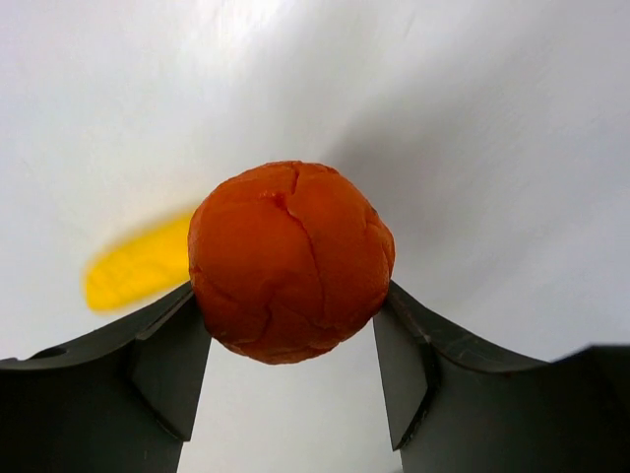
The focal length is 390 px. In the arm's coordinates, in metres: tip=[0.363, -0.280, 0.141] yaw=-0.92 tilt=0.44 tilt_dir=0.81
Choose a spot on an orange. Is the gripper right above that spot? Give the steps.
Orange: at (291, 250)
Going straight down, the gripper lands at: (293, 283)
Offset right in the picture ≈ 0.004 m
Offset up in the picture ≈ 0.032 m
Picture right, in the arm's axes = (cos(yaw), sin(yaw)) = (cos(-0.92), sin(-0.92)) = (0.606, -0.796)
Picture up, in the arm's axes = (-sin(yaw), cos(yaw)) = (0.796, 0.606)
Move = offset right · picture right + offset up · picture up = 0.004 · (0.606, -0.796) + 0.032 · (0.796, 0.606) = (0.028, 0.016) m
Target = tip + move = (0.363, -0.280) + (0.028, 0.016) = (0.391, -0.264) m
Length of the move = √(0.028² + 0.016²) = 0.032 m
Lined up (within 0.02 m)? 0.032 ≥ 0.02, so no
